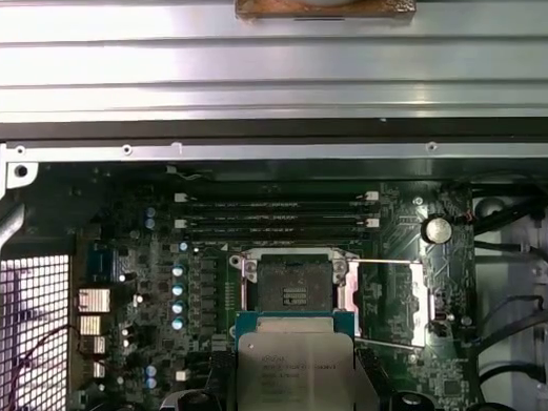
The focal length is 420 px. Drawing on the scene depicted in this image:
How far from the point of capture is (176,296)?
1.089ft

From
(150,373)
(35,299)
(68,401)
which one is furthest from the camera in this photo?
(150,373)

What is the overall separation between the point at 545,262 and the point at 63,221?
363 millimetres

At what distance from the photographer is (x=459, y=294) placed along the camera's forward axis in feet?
1.084

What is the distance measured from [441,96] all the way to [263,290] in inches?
8.80

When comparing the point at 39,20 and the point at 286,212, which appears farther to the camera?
the point at 39,20

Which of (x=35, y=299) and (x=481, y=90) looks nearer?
(x=35, y=299)

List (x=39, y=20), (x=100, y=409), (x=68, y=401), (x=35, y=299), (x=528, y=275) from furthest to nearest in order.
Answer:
(x=39, y=20) > (x=528, y=275) > (x=68, y=401) > (x=35, y=299) > (x=100, y=409)

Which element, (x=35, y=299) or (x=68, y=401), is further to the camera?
(x=68, y=401)

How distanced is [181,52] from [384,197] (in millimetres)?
215

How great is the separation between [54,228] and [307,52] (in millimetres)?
247

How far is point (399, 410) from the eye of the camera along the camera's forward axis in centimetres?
10.4

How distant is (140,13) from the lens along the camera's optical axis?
0.367 m

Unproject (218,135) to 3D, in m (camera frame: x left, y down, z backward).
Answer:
(0.025, -0.032, -0.188)

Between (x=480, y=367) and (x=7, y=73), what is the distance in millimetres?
475

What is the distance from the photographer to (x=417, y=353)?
32.8 centimetres

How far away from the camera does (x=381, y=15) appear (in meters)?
0.361

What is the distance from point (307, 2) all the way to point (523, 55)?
19.2 cm

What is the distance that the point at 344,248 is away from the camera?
13.13 inches

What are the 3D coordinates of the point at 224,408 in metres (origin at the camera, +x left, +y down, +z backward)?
(0.013, 0.055, -0.113)

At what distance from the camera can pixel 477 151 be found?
0.187 metres

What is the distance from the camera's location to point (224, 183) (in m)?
0.338

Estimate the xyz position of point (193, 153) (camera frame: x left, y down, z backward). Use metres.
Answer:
(0.037, -0.023, -0.189)
